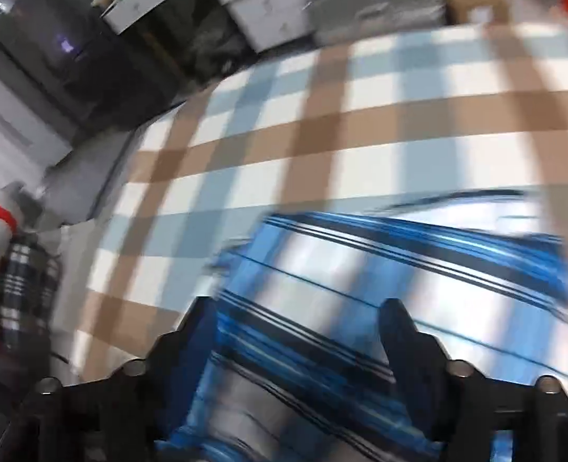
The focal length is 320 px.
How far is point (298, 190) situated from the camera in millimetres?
328

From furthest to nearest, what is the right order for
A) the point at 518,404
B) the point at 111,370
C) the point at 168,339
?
1. the point at 111,370
2. the point at 168,339
3. the point at 518,404

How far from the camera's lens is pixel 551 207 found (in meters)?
0.194

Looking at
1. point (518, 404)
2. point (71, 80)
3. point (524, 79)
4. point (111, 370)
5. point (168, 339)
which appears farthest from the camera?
point (71, 80)

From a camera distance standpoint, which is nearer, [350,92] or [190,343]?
[190,343]

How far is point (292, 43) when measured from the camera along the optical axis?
1283mm

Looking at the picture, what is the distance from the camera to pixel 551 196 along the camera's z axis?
19.8 centimetres

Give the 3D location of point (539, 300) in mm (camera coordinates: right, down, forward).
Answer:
(130, 37, 124)

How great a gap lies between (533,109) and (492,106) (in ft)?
0.152

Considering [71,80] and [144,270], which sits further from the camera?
[71,80]

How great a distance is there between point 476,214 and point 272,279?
16.9 centimetres

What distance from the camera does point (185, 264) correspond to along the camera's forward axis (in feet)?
1.146

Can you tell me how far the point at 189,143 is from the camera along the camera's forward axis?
0.482m

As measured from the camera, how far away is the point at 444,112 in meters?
0.291

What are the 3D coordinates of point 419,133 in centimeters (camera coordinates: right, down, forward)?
(13.5, -9.7, 29.2)

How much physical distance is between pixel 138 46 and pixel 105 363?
1637mm

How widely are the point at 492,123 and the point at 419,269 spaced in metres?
0.207

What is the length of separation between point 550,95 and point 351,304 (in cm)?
31.3

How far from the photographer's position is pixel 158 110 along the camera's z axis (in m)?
1.698

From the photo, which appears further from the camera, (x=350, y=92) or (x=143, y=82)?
(x=143, y=82)

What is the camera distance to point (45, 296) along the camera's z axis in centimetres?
35.2

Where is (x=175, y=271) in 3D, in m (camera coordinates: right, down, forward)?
(-0.123, 0.046, 0.351)

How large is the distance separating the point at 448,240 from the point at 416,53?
1.053 feet
